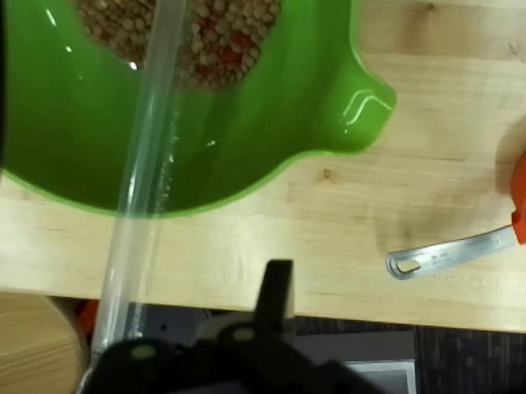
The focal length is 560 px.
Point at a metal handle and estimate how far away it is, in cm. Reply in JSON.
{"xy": [428, 264], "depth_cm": 32.5}
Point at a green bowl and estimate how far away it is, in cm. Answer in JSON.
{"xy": [309, 106], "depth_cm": 24.6}
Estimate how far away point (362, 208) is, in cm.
34.4
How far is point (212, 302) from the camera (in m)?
0.39
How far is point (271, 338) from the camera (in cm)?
11.4
